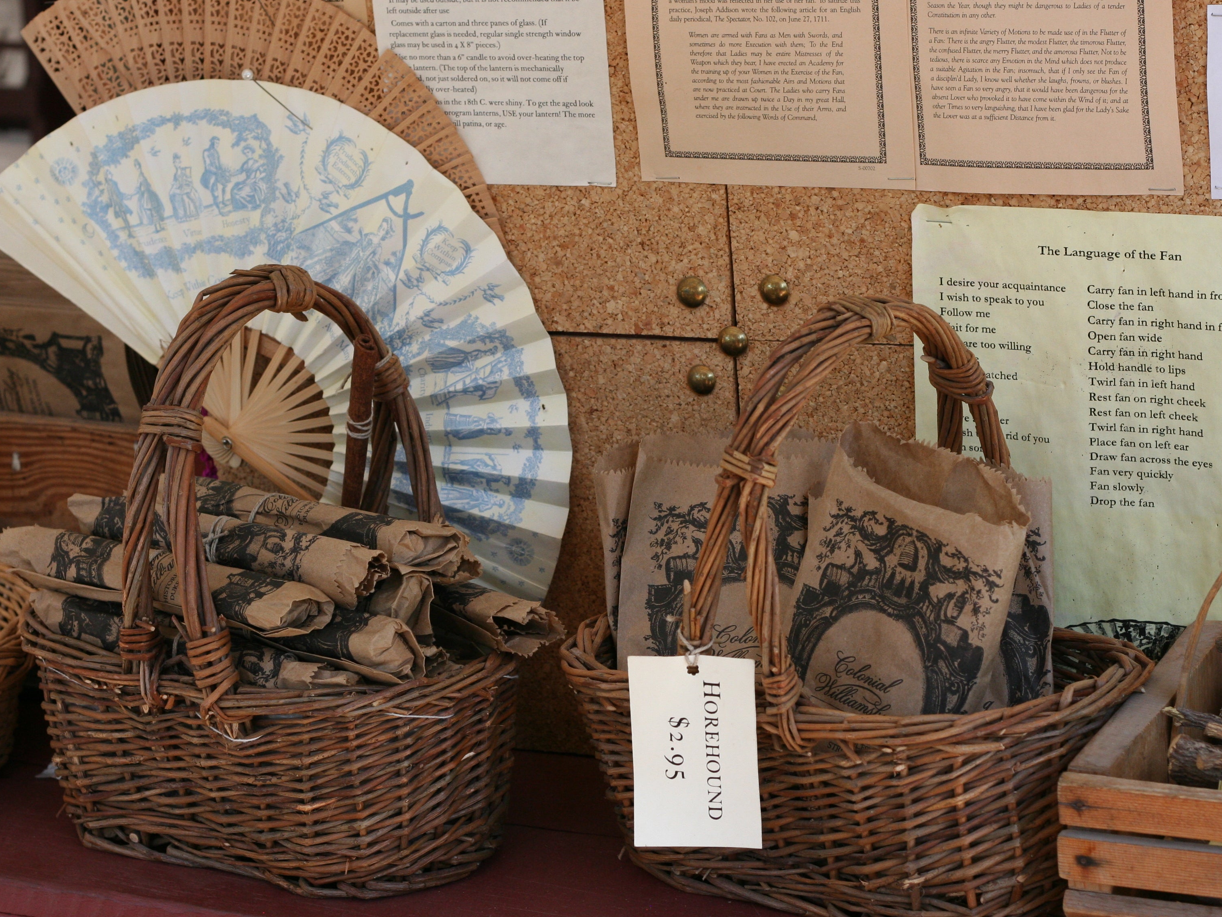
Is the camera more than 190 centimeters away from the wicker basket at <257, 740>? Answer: No
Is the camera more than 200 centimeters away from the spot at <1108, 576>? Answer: No
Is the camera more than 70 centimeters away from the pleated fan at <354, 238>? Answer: Yes
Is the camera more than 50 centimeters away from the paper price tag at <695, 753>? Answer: Yes
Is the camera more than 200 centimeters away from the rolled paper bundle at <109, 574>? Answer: No
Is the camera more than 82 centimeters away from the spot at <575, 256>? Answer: Yes
